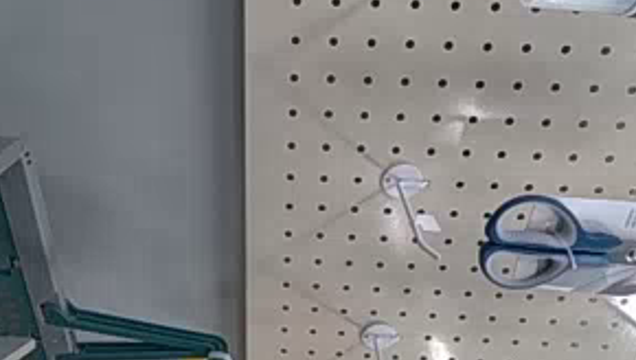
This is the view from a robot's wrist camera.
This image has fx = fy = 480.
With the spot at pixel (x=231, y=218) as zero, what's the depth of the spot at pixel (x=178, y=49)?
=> -75 millimeters
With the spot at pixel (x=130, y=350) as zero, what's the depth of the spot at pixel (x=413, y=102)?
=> 72 millimeters
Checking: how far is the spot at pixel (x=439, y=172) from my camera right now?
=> 414 millimeters
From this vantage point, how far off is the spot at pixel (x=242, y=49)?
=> 391 millimeters
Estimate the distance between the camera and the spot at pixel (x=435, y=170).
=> 413 millimeters
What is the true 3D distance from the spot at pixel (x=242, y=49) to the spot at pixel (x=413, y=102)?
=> 146 millimeters
